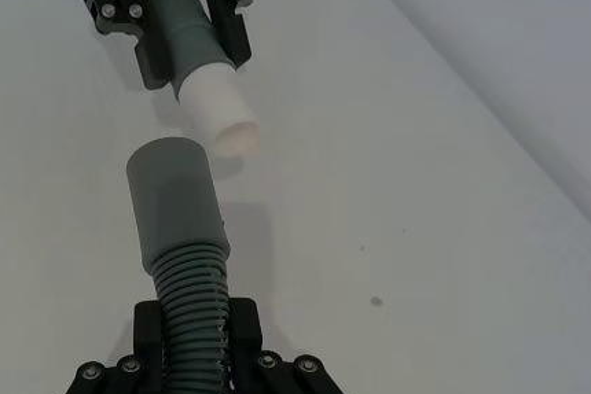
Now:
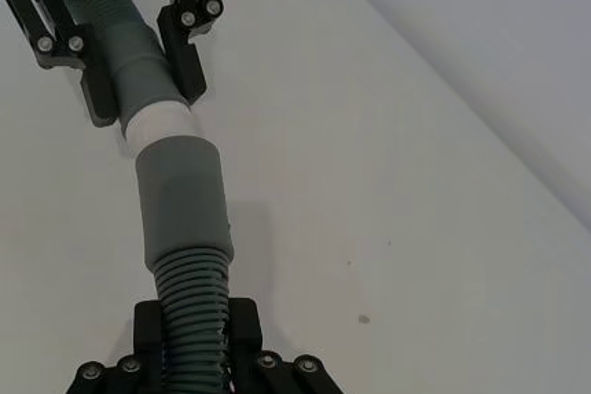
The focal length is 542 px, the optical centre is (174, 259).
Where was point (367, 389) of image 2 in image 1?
[376, 363]
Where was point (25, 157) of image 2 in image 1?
[53, 131]
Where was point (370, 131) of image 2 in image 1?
[386, 120]
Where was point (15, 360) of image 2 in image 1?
[41, 322]
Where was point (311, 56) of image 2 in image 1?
[331, 47]
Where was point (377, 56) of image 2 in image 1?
[395, 49]
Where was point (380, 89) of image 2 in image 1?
[396, 81]
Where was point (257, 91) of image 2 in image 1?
[278, 77]
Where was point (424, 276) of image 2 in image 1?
[433, 260]
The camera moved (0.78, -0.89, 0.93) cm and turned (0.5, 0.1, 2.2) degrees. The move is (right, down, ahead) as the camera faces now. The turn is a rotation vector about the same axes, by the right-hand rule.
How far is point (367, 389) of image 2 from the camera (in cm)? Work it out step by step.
In image 1: (376, 363)
Lens distortion: small
Without the rotation = (376, 363) rotated by (-0.5, -0.1, -2.2) degrees = (379, 360)
Disparity in y = 360 - 389 = -29 px
Pixels from centre = 360 - 259 = 101 px
Depth = (focal length * move down - pixels from centre * move ahead) / disparity = (542 * (-0.89) - 101 * 0.93) / (-29) = (-482.38 - 93.93) / (-29) = -576.31 / (-29) = 19.9 cm
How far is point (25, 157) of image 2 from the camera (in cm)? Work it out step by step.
In image 1: (53, 131)
Lens distortion: small
Without the rotation = (53, 131) rotated by (-0.5, -0.1, -2.2) degrees = (48, 141)
Disparity in x = 48 - 25 = 23 px
Pixels from centre = 48 - 174 = -126 px
Depth = (focal length * move right - pixels from centre * move ahead) / disparity = (542 * 0.78 - (-126) * 0.93) / 23 = (422.76 - (-117.18)) / 23 = 539.94 / 23 = 23.5 cm
